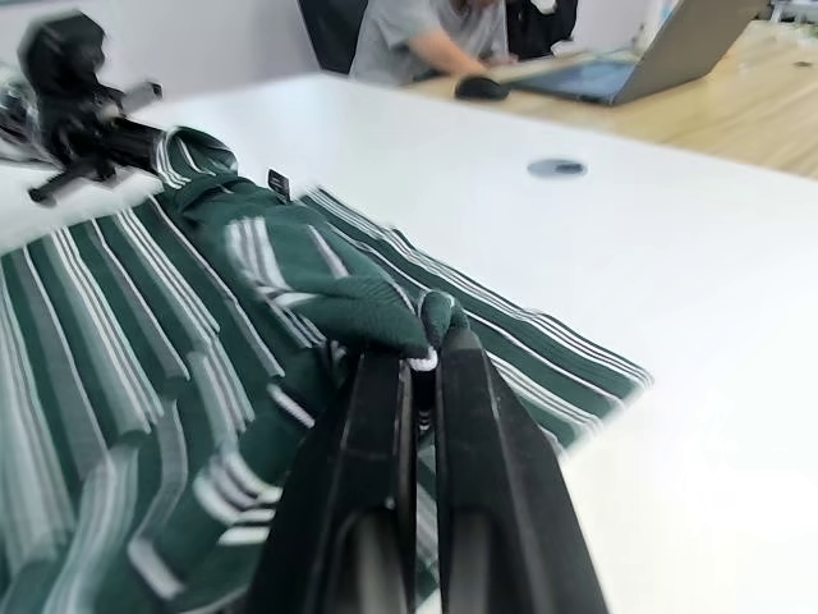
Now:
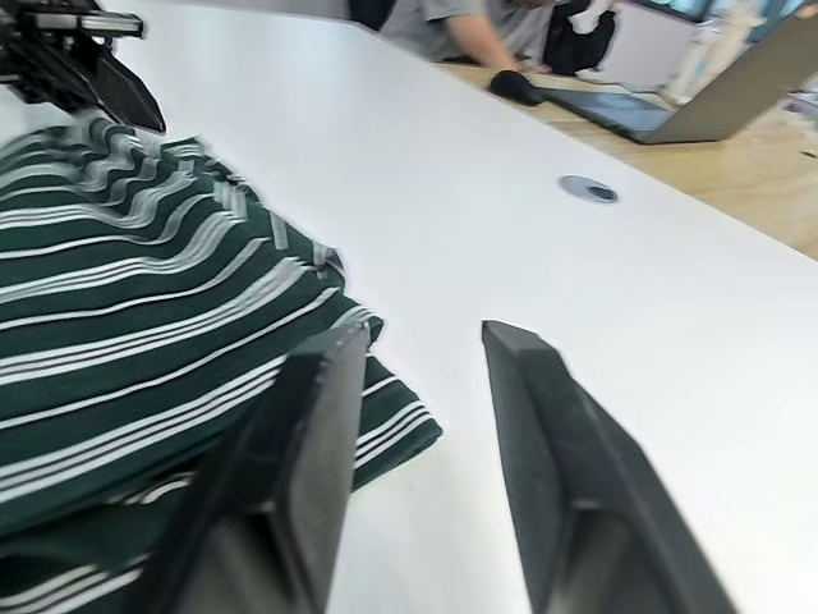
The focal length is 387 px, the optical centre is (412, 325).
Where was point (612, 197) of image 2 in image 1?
[580, 169]
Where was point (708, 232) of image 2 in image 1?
[680, 177]
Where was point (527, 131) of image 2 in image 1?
[493, 128]
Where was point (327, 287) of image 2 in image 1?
moved
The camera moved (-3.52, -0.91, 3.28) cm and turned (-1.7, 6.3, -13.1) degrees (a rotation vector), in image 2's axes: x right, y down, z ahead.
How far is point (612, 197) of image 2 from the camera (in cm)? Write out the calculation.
In image 1: (580, 169)
Lens distortion: small
With the camera's turn undone = (580, 169) rotated by (1.7, -6.3, 13.1) degrees = (564, 199)
Disparity in x = 564 - 612 = -48 px
Pixels from centre = 564 - 412 = 152 px
Depth = (focal length * move right - pixels from centre * move ahead) / disparity = (387 * (-3.52) - 152 * 3.28) / (-48) = (-1362.24 - 498.56) / (-48) = -1860.8 / (-48) = 38.8 cm
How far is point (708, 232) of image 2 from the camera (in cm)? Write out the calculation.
In image 1: (680, 177)
Lens distortion: small
With the camera's turn undone = (680, 177) rotated by (1.7, -6.3, 13.1) degrees = (649, 231)
Disparity in x = 649 - 708 = -59 px
Pixels from centre = 649 - 412 = 237 px
Depth = (focal length * move right - pixels from centre * move ahead) / disparity = (387 * (-3.52) - 237 * 3.28) / (-59) = (-1362.24 - 777.36) / (-59) = -2139.6 / (-59) = 36.3 cm
